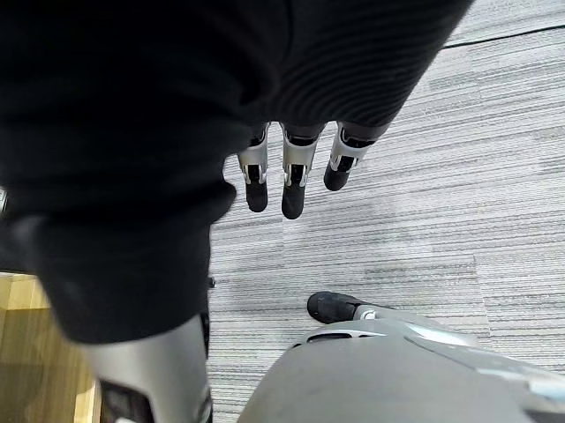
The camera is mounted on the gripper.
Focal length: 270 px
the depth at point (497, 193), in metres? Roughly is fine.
Maybe 0.51 m.
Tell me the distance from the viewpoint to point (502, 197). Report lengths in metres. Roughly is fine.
Close to 0.50 m.
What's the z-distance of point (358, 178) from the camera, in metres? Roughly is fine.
Point (358, 178) sits about 0.60 m away.
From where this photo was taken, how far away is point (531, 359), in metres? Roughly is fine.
Estimated at 0.43 m.
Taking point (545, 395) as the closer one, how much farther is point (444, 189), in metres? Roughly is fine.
By about 0.43 m.
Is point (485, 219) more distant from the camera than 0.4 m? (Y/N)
Y
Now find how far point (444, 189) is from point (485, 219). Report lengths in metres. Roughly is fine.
roughly 0.09 m
